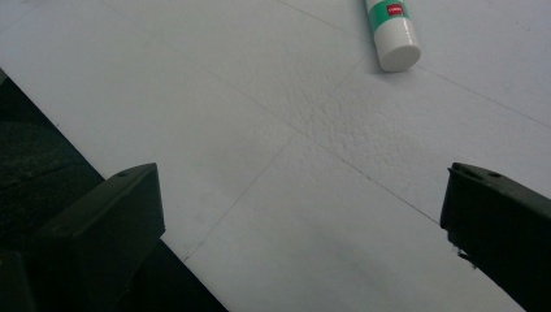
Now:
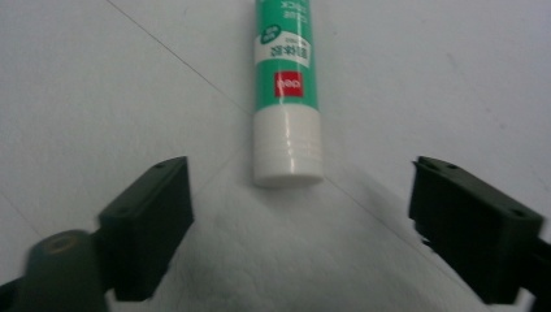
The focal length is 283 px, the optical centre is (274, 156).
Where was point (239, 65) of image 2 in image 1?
[354, 18]
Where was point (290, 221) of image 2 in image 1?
[401, 87]
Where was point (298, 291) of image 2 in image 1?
[412, 119]
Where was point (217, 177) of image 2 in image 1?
[353, 71]
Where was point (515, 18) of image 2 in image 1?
out of view
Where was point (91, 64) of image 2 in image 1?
[269, 27]
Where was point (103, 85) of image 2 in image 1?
[278, 36]
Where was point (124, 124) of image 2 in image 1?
[294, 52]
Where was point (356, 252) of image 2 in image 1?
[444, 99]
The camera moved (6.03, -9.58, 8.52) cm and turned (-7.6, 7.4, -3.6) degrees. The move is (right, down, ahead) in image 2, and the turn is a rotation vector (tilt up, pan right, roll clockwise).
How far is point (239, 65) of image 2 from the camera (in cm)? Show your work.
In image 1: (354, 18)
Lens distortion: small
Without the rotation = (354, 18) rotated by (7.6, -7.4, 3.6) degrees = (330, -22)
Disparity in x = 330 − 239 = 91 px
Pixels from centre = 330 − 274 = 56 px
Depth = (focal length × move right − pixels from centre × move ahead) / disparity = (283 × 6.03 − 56 × 8.52) / 91 = (1706.49 − 477.12) / 91 = 1229.37 / 91 = 13.5 cm
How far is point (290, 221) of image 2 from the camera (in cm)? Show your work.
In image 1: (401, 87)
Lens distortion: small
Without the rotation = (401, 87) rotated by (7.6, -7.4, 3.6) degrees = (368, 57)
Disparity in y = 57 − 221 = -164 px
Pixels from centre = 57 − 156 = -99 px
Depth = (focal length × move down − pixels from centre × move ahead) / disparity = (283 × (-9.58) − (-99) × 8.52) / (-164) = (-2711.14 − (-843.48)) / (-164) = -1867.66 / (-164) = 11.4 cm
